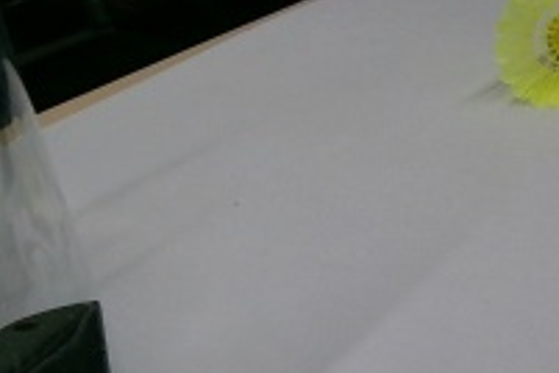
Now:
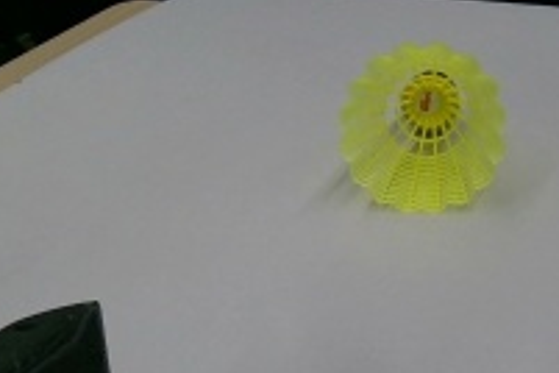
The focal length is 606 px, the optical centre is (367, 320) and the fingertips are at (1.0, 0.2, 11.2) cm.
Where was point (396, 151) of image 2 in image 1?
[538, 69]
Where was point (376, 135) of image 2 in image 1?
[524, 50]
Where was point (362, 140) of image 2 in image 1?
[513, 51]
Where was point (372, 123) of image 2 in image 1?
[522, 41]
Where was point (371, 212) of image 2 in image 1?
[511, 106]
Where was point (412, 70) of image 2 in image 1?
out of view
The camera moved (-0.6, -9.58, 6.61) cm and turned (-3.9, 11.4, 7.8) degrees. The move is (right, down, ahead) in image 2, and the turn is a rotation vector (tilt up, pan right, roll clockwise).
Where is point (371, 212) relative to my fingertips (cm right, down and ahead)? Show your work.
Same point in image 1: (511, 106)
Lens distortion: small
With the camera's turn undone = (511, 106) rotated by (3.9, -11.4, -7.8) degrees = (357, 54)
Shift in y = 54 - 212 = -158 px
Pixels from centre = 54 - 320 = -266 px
Depth = (focal length * move down - pixels from centre * move ahead) / shift = (606 * (-9.58) - (-266) * 6.61) / (-158) = (-5805.48 - (-1758.26)) / (-158) = -4047.22 / (-158) = 25.6 cm
Right of the camera = (x - centre x) * depth / focal length = (371 - 367) * 25.6 / 606 = 0.2 cm
Down from the camera = (y - centre y) * depth / focal length = (212 - 320) * 25.6 / 606 = -4.6 cm
From the fingertips = (right, down, depth) - fingertips = (0.2, -4.6, 25.6) - (1.0, 0.2, 11.2) = (-0.8, -4.8, 14.4) cm
Between the fingers? no
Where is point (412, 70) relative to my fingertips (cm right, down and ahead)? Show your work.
Same point in image 1: out of view, so can't triangulate
Estimated depth ≈ 22.7 cm
Right of the camera = (x - centre x) * depth / focal length = (412 - 367) * 22.7 / 606 = 1.7 cm
Down from the camera = (y - centre y) * depth / focal length = (70 - 320) * 22.7 / 606 = -9.4 cm
From the fingertips = (right, down, depth) - fingertips = (1.7, -9.4, 22.7) - (1.0, 0.2, 11.2) = (0.7, -9.6, 11.5) cm
Between the fingers? no
